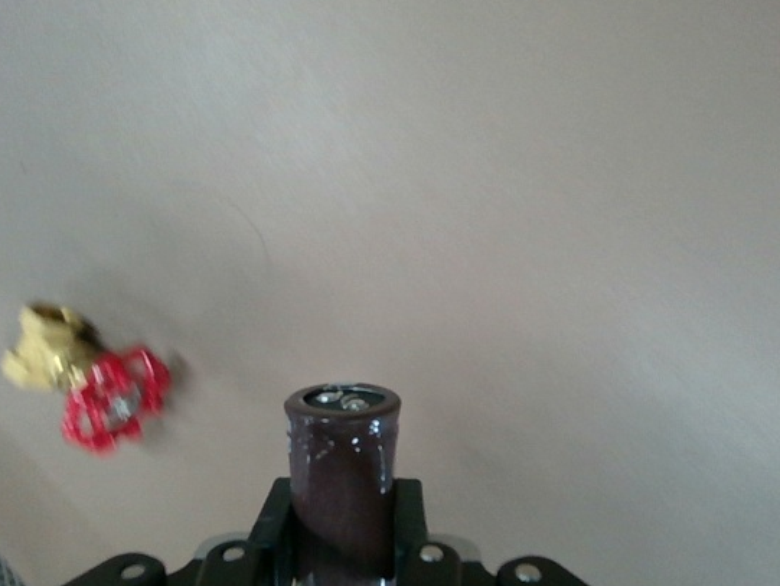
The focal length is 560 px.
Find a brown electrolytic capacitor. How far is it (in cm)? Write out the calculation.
Pixel: (342, 432)
Edge pixels: (297, 514), (392, 514)
Span in the image = 392 - 297 = 95 px
Physical span ≈ 2.4 cm
Depth = focal length * physical span / span in the image = 560 * 2.4 / 95 = 14.1 cm
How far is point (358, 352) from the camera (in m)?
0.265
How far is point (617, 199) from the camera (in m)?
0.245
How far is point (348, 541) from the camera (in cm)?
13.7
